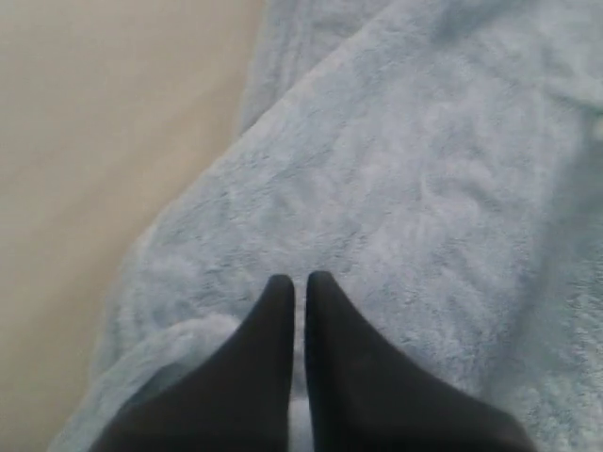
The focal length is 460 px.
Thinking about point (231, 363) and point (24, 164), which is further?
point (24, 164)

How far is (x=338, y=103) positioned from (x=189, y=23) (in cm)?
9.5

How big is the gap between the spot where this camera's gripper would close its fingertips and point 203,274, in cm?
12.0

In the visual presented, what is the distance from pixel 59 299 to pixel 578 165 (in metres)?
0.28

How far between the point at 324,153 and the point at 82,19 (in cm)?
15.5

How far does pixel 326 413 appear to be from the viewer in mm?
75

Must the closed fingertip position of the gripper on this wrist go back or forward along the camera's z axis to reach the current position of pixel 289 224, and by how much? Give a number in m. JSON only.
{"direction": "forward", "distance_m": 0.121}

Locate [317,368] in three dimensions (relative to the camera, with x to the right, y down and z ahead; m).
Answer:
(0.004, 0.032, 0.092)

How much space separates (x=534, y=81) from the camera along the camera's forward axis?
0.26 meters

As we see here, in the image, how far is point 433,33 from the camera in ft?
0.86

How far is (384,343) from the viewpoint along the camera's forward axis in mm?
80

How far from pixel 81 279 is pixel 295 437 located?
0.13 meters

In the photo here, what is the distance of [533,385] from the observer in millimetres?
226

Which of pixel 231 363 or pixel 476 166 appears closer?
pixel 231 363

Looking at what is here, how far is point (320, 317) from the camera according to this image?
9.2 cm

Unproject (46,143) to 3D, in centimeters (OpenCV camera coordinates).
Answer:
(-13.3, -3.2, 24.6)

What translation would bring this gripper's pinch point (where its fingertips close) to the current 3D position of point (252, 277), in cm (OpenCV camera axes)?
(-2.5, 0.5, 11.4)

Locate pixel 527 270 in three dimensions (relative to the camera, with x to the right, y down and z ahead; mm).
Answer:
(116, 34, 240)

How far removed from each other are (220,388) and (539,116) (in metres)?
0.25

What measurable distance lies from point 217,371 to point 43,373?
0.652 ft

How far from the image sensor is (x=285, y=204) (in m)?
0.24

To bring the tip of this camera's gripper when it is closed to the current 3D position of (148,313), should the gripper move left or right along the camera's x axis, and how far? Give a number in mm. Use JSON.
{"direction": "left", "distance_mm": 75}

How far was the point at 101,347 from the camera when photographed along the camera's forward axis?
226mm

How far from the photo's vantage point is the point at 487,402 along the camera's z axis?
0.23m
